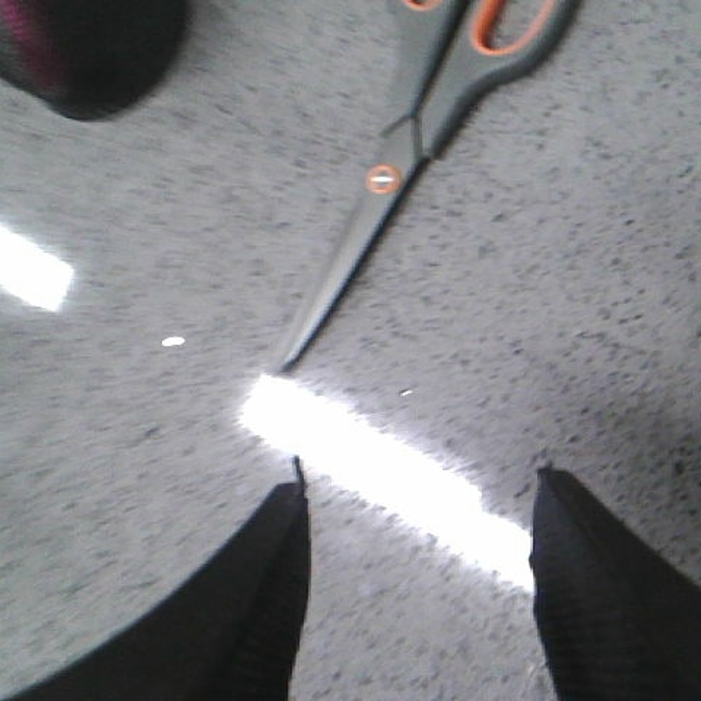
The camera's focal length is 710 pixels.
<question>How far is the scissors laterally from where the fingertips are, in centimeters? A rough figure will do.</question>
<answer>Right by 1 centimetre</answer>
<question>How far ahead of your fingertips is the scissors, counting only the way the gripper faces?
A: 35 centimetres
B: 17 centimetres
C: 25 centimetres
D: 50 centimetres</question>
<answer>B</answer>
